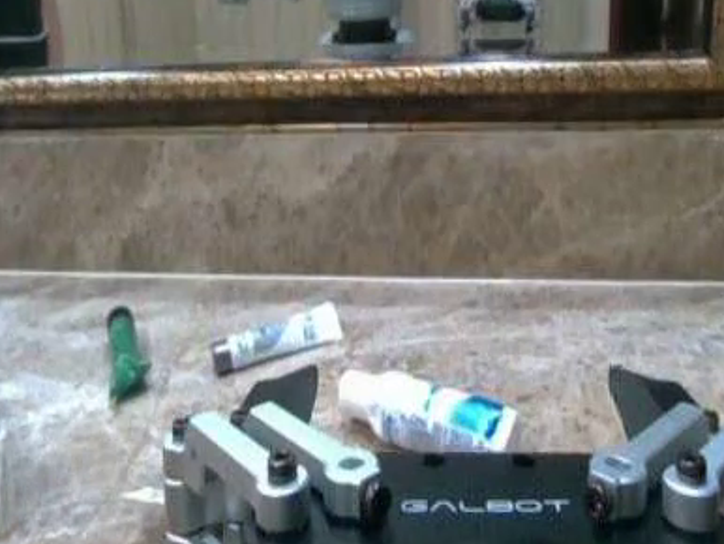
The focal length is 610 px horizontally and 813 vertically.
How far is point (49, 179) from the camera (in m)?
0.69
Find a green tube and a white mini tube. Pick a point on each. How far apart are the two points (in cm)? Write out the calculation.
Green tube: at (130, 366), depth ≈ 51.8 cm
White mini tube: at (312, 329), depth ≈ 57.1 cm
Difference across the image ≈ 14.6 cm
Depth difference = 57.1 − 51.8 = 5.3 cm
Distance = √(difference across the image² + depth difference²) = √(14.6² + 5.3²) = 15.5 cm
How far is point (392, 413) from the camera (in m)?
0.44
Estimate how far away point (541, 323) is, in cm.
58.5
